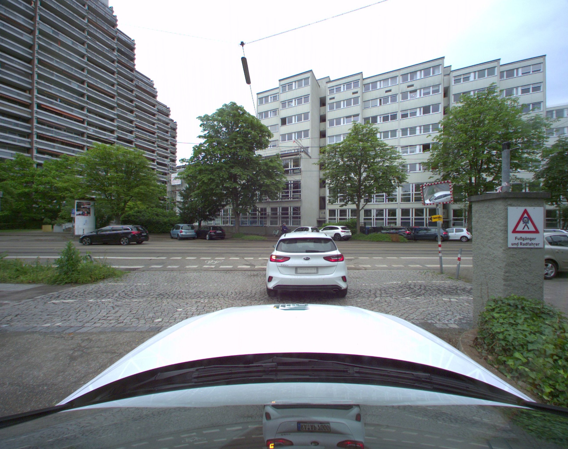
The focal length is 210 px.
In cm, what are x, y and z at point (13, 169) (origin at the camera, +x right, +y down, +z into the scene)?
(-4183, -813, 3233)

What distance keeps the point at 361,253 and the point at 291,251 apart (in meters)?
8.68

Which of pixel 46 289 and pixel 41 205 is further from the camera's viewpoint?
pixel 41 205

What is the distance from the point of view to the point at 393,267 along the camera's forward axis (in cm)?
849

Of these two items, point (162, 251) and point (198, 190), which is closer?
point (162, 251)

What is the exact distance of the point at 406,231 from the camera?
72.0 ft

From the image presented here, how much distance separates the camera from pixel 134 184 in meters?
23.2

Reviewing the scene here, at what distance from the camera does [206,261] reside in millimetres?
9417

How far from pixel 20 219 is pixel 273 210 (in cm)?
4523

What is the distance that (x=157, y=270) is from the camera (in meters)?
7.97

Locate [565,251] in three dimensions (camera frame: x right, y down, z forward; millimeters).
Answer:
(8708, 864, 6668)

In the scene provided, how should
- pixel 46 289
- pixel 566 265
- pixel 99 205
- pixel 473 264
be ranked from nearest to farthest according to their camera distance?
pixel 473 264 → pixel 46 289 → pixel 566 265 → pixel 99 205

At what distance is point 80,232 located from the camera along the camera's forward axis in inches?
868

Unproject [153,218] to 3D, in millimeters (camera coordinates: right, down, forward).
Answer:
(-17564, -661, 27702)

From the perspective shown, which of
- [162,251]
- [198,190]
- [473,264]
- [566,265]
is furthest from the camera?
[198,190]

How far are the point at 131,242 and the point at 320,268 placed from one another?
16.5m

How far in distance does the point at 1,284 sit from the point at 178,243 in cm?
1568

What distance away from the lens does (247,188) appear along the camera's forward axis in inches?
910

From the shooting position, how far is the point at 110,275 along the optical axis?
21.9 ft

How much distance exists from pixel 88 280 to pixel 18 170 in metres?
55.2

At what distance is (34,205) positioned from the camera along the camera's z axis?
39180 millimetres

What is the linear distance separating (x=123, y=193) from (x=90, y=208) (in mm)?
4645

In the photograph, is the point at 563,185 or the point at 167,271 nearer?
the point at 167,271
